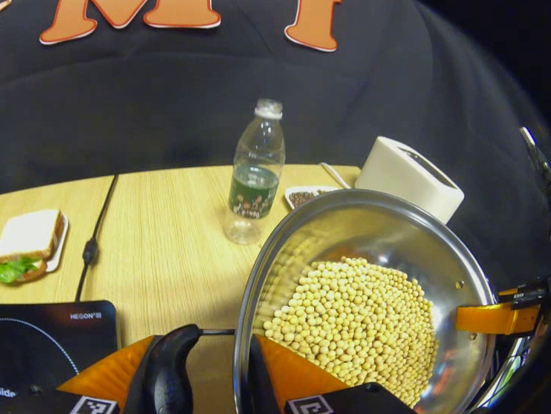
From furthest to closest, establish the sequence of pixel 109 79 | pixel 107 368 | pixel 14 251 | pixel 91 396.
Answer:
pixel 109 79
pixel 14 251
pixel 107 368
pixel 91 396

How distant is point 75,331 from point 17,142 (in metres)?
0.528

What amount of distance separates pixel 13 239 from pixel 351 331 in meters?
0.417

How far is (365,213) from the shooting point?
0.711ft

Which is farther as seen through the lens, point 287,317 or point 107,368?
point 287,317

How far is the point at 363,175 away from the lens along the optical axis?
0.543 meters

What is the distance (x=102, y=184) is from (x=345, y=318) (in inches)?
18.29

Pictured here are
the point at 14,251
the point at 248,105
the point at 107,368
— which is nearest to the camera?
the point at 107,368

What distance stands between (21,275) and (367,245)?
1.318ft

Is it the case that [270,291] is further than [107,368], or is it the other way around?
[270,291]

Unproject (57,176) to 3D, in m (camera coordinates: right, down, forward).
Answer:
(-0.491, -0.103, 0.391)

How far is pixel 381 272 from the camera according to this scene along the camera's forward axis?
0.236 metres

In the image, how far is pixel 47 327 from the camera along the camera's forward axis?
0.118 meters

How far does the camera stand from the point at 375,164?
19.68 inches

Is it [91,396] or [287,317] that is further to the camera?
[287,317]

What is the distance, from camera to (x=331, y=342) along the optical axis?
16.6 centimetres

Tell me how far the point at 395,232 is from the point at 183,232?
27.9 cm

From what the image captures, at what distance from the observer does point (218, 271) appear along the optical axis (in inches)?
11.40

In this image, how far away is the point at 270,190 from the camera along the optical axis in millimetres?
298

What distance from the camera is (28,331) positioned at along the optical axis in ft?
0.338

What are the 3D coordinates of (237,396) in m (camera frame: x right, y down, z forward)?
(-0.008, 0.095, 0.076)

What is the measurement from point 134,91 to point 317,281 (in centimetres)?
49.0

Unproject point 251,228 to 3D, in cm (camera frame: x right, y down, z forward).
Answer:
(-3.2, 3.3, 32.5)
